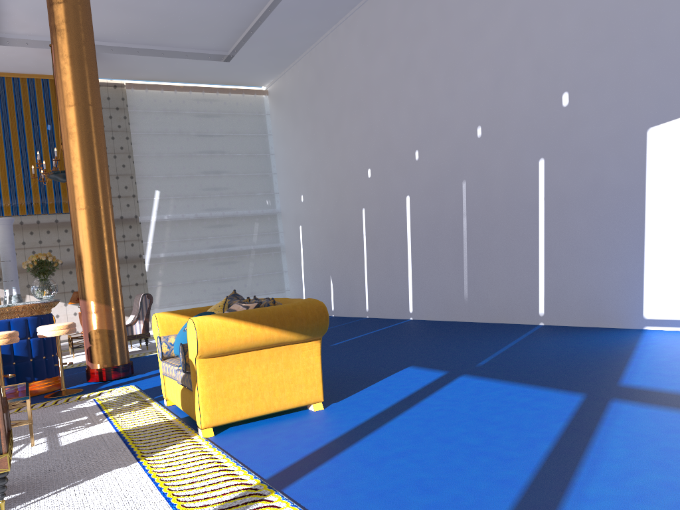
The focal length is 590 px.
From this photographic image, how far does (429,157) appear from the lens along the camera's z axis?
31.2 ft

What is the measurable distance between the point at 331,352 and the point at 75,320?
779cm

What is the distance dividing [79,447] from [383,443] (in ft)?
7.29

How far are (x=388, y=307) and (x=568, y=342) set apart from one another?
201 inches

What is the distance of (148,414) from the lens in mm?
4946

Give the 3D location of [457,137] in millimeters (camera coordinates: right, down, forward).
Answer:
(1577, -1864, 8890)

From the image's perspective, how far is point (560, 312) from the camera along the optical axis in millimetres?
7491

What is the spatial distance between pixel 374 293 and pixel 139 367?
4.79 metres

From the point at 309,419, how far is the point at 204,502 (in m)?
1.46

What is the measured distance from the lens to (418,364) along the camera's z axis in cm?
592

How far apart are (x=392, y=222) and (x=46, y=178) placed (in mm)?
7513

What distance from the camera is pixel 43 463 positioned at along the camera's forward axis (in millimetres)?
3819

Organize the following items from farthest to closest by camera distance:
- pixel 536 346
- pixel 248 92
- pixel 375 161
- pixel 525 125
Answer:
pixel 248 92 → pixel 375 161 → pixel 525 125 → pixel 536 346

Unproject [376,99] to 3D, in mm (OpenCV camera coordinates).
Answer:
(426, -2946, 10711)

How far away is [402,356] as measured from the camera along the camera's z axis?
21.3 ft

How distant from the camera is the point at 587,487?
8.28 feet

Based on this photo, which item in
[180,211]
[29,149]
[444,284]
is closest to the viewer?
[444,284]

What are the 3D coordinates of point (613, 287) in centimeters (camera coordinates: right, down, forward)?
(301, 30, 678)

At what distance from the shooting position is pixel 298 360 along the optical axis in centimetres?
436

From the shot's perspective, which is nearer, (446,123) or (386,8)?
(446,123)

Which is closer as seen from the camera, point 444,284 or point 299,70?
point 444,284

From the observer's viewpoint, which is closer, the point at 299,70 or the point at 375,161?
the point at 375,161

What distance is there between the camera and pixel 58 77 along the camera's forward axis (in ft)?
23.5
